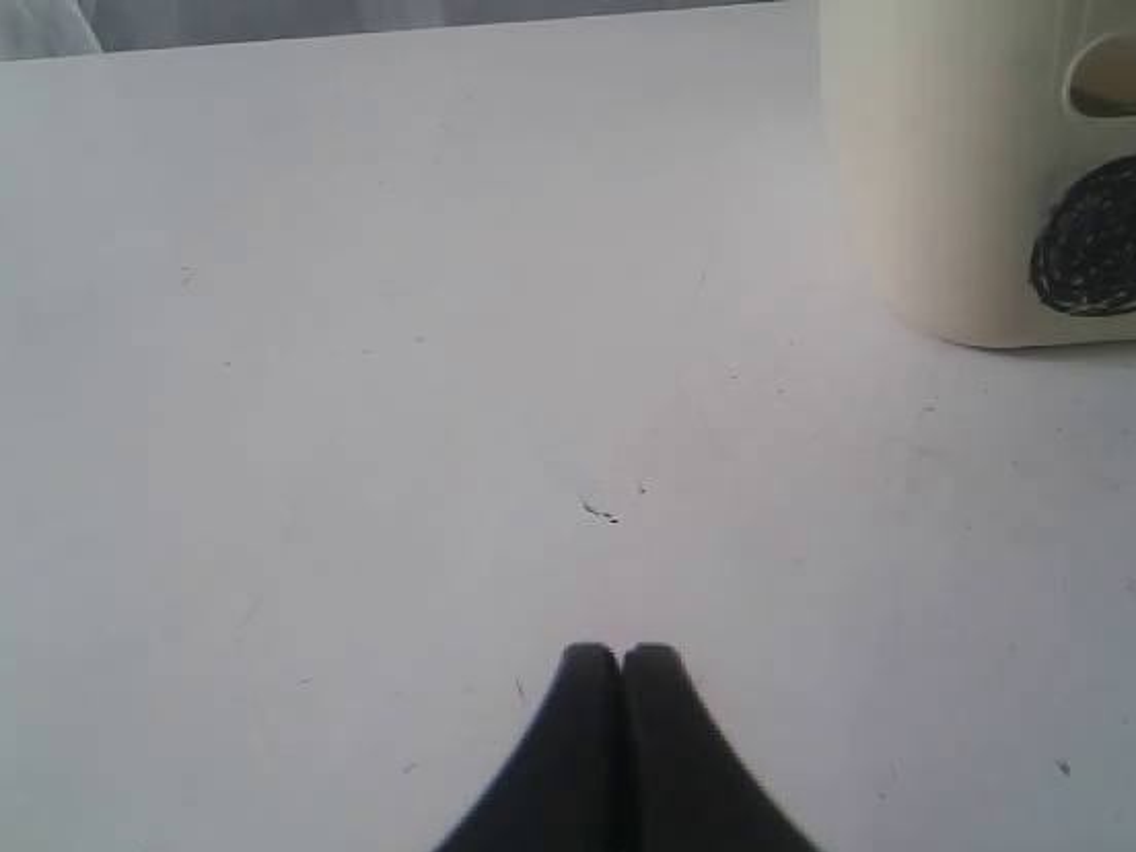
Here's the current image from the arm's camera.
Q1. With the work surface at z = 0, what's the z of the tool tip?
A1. 13.7 centimetres

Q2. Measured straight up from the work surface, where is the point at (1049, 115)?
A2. 9.9 centimetres

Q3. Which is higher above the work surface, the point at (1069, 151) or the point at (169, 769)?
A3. The point at (1069, 151)

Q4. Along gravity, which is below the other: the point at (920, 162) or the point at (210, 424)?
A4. The point at (210, 424)

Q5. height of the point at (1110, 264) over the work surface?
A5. 4.4 centimetres

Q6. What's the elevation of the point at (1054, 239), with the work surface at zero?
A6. 5.5 centimetres

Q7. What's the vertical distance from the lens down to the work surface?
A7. 24.1 centimetres

